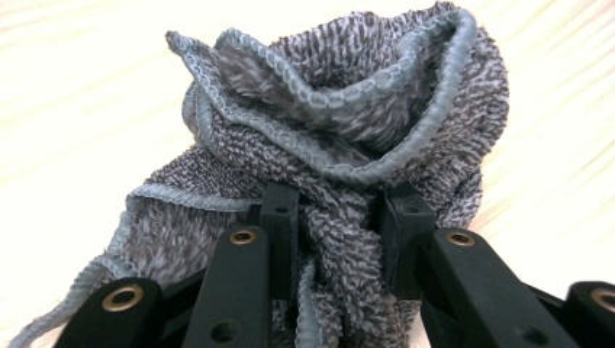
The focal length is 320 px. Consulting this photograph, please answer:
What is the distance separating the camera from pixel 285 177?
0.089 meters

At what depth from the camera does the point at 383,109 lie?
0.275 ft

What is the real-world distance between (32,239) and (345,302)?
0.128 metres

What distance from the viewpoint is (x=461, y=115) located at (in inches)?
3.45

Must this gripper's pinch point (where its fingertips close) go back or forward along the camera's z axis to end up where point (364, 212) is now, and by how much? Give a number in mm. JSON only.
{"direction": "back", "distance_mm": 28}

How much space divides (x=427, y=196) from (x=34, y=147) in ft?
0.570

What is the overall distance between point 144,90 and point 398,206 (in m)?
0.145

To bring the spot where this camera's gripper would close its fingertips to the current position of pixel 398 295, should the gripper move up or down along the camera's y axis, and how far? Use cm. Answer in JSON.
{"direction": "down", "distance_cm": 2.3}

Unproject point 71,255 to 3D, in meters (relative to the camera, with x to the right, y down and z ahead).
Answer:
(-0.092, 0.032, 0.122)

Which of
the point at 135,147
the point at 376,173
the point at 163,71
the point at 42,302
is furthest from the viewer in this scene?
the point at 163,71

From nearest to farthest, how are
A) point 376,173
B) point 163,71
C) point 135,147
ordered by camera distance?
point 376,173 → point 135,147 → point 163,71

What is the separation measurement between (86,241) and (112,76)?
9.2 cm

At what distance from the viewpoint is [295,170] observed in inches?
3.45

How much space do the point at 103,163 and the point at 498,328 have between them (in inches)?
6.14

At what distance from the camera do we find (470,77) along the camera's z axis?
8.8 centimetres

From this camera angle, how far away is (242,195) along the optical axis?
0.100 meters

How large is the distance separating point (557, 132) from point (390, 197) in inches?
4.36

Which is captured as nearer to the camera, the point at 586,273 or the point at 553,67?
the point at 586,273

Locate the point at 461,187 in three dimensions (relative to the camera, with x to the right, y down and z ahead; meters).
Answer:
(0.049, 0.004, 0.100)

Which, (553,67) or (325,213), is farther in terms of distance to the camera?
(553,67)

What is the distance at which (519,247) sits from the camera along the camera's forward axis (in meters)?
0.117

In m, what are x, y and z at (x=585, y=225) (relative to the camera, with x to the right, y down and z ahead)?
(0.107, 0.020, 0.120)

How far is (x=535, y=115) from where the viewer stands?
0.146 m

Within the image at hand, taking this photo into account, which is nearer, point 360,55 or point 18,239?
point 360,55

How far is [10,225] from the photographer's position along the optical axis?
0.128 m

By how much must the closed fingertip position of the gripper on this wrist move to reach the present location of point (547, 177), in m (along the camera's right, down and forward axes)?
(0.091, -0.006, 0.017)

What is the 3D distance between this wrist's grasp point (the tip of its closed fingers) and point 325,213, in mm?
29
